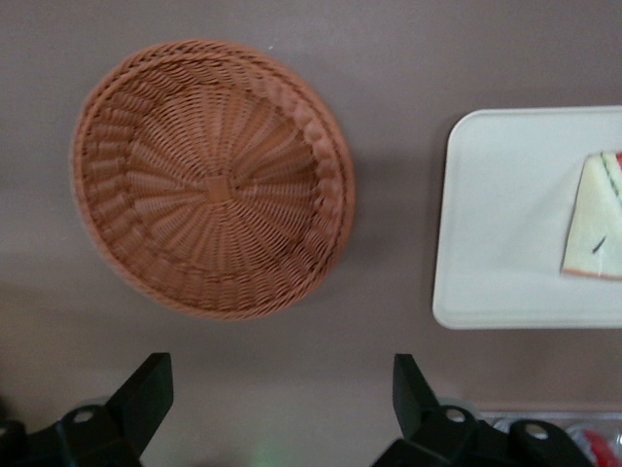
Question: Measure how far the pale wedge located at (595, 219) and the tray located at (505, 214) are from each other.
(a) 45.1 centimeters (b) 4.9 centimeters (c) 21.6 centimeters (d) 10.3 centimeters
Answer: d

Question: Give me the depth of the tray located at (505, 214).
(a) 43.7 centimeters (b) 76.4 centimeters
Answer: a

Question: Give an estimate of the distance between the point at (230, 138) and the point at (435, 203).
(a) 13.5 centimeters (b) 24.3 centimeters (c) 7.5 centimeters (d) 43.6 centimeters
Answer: b

